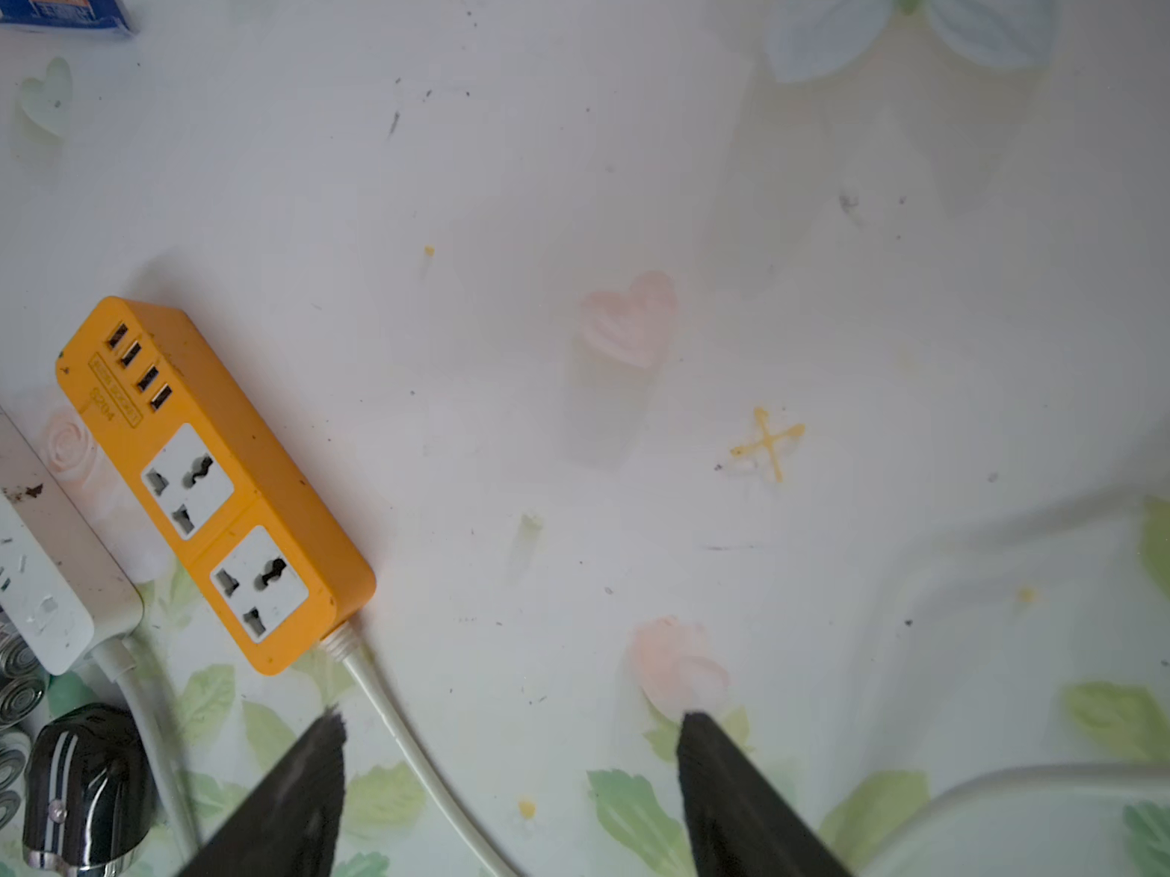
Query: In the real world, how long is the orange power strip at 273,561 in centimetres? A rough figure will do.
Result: 16
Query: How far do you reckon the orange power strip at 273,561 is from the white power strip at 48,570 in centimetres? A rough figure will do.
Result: 12
